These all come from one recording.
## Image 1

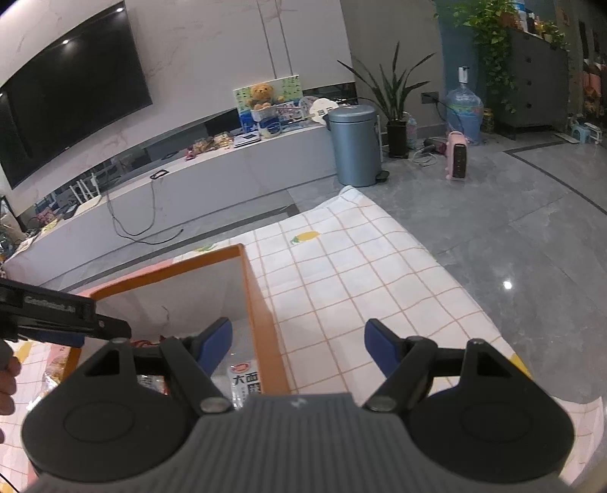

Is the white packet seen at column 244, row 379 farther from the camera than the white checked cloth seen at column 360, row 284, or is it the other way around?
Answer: the white checked cloth
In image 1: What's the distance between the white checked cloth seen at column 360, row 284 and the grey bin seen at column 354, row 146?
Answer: about 1.12 m
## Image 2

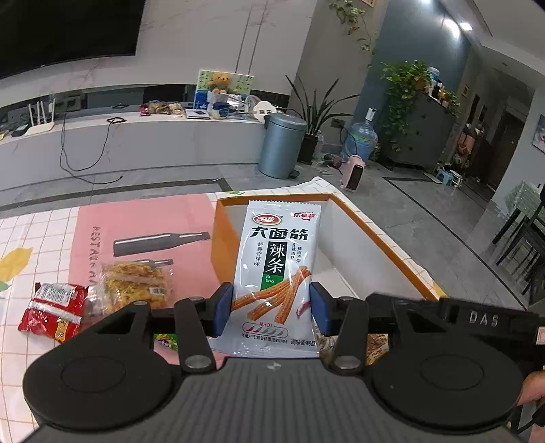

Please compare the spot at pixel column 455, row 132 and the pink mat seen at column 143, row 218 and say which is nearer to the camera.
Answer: the pink mat seen at column 143, row 218
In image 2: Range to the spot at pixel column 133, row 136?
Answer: about 1.22 m
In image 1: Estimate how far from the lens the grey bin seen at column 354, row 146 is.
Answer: about 1.31 m
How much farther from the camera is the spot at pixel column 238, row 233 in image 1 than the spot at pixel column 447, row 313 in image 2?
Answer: 1.19 m
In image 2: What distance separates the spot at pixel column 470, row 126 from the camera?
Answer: about 3.55 m
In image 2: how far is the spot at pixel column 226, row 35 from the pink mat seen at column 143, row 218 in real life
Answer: about 1.52 m
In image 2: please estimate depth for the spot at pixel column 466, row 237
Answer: about 1.78 m
